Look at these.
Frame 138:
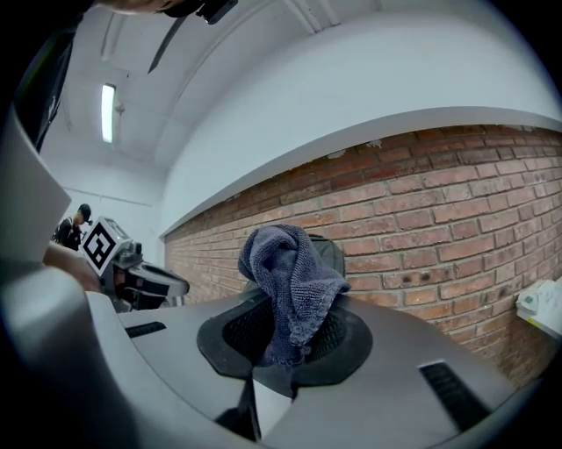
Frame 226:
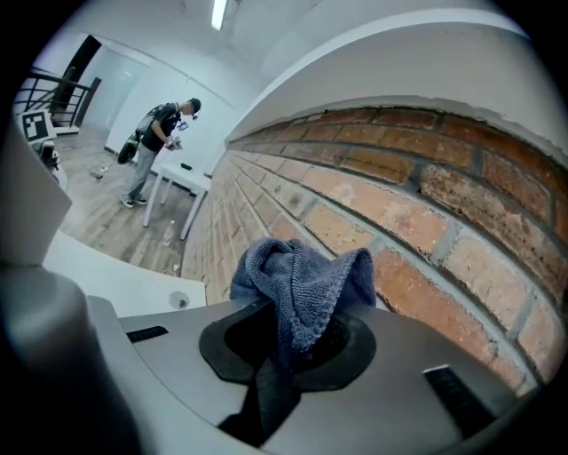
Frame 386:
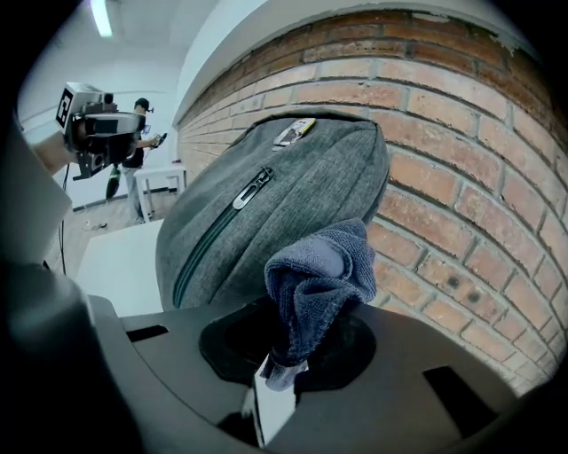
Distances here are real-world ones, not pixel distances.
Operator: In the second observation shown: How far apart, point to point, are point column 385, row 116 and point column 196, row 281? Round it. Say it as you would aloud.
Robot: Seventy centimetres
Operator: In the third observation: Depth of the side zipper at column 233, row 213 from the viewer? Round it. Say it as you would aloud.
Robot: Eleven centimetres
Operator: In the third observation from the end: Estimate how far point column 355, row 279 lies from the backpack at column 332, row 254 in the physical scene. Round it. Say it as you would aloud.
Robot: Fifteen centimetres
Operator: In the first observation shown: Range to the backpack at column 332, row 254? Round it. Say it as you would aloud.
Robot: Thirty-four centimetres
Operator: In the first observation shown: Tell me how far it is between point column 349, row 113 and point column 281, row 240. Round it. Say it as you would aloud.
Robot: Forty-five centimetres
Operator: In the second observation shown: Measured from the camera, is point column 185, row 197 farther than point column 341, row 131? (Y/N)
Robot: Y
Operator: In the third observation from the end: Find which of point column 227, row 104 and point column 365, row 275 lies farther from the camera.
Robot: Point column 227, row 104
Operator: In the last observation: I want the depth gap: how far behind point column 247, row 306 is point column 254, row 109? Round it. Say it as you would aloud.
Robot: Twenty-seven centimetres
